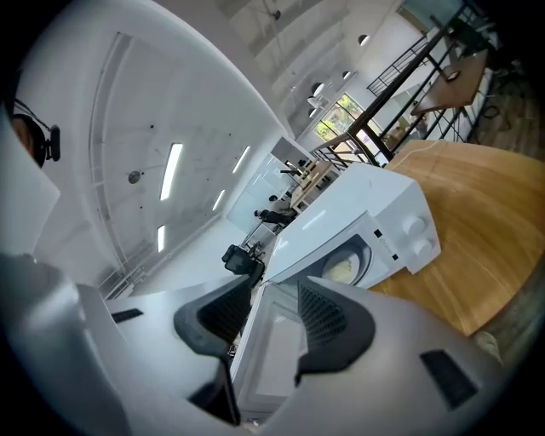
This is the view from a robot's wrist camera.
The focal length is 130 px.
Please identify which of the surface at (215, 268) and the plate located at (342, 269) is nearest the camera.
The plate located at (342, 269)
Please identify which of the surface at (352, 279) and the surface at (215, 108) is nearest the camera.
The surface at (352, 279)
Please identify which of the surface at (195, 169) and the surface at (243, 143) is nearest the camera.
The surface at (195, 169)
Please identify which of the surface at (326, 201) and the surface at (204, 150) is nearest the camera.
The surface at (326, 201)
